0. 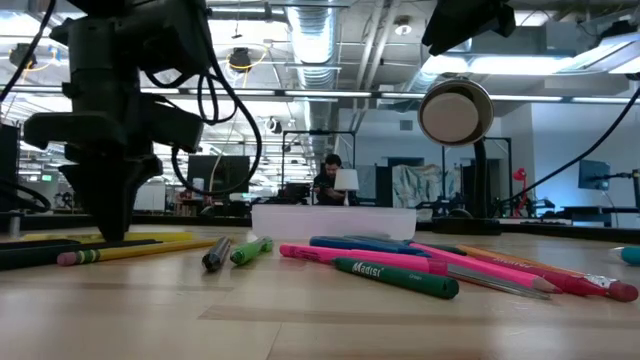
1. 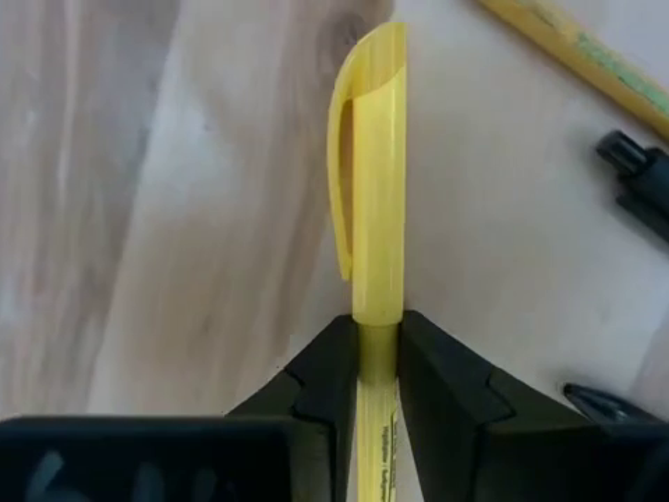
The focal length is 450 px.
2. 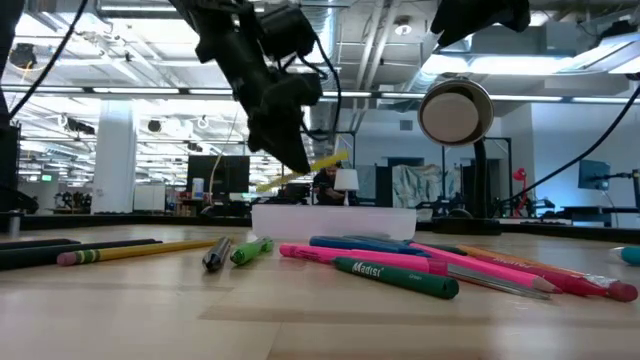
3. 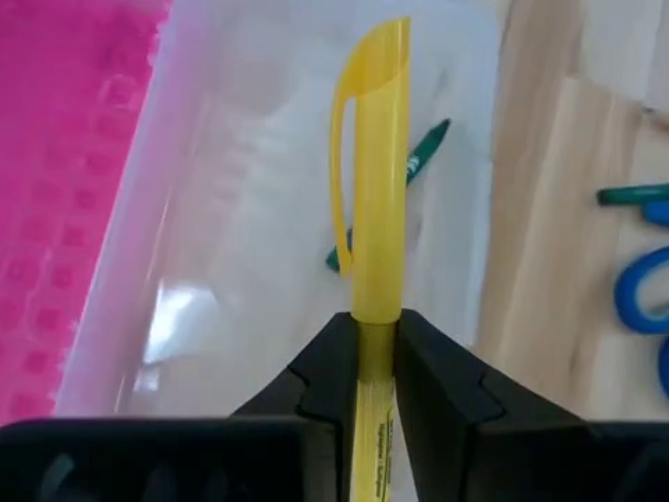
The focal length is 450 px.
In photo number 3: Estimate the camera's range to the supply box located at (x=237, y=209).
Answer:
Approximately 194 mm.
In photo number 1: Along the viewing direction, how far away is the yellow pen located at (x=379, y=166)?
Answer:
Approximately 91 mm.
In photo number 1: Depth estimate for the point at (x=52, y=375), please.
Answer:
Approximately 110 mm.
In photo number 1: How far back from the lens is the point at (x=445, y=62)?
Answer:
Approximately 95 mm.
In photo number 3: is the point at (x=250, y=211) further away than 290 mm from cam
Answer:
No.
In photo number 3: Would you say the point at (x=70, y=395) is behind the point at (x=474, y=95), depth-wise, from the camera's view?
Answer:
No.
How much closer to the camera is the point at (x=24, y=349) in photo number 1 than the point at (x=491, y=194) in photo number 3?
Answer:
101 mm.
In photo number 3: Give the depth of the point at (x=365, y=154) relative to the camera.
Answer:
Approximately 93 mm.
